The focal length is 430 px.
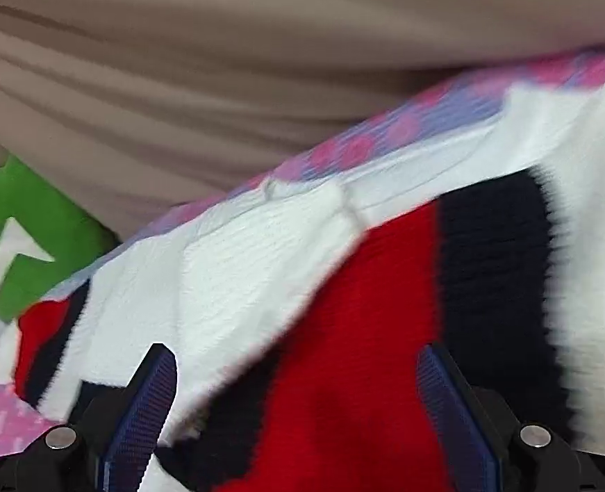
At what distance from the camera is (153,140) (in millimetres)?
435

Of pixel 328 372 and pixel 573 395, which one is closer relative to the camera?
pixel 573 395

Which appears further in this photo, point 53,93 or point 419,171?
point 53,93

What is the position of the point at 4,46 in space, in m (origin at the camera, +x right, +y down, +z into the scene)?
(-0.328, -0.219, 0.352)

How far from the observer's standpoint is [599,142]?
0.180m

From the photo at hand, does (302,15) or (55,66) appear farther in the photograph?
(55,66)

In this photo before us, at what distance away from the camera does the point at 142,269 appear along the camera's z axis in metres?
0.388

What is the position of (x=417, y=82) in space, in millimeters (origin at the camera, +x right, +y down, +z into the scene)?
(90, -127, 309)

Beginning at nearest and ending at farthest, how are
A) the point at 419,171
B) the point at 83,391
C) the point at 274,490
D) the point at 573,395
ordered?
the point at 573,395 → the point at 274,490 → the point at 419,171 → the point at 83,391

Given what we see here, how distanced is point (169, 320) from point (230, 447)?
134 millimetres

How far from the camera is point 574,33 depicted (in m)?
0.190

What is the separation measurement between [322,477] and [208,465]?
0.075 meters

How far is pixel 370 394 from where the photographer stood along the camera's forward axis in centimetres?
18.3

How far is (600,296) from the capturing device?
0.142 metres

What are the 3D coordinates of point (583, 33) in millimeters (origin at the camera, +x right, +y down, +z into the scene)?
(164, -122, 187)

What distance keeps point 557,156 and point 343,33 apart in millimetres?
152

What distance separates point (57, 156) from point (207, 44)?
0.325 metres

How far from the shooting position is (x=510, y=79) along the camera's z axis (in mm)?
244

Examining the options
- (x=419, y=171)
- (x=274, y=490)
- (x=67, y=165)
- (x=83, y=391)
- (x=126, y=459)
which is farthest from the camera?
(x=67, y=165)

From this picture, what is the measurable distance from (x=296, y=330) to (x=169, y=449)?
0.366 ft

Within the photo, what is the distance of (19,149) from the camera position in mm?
506

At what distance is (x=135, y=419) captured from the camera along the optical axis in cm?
8.2

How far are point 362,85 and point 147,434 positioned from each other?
29.2 cm
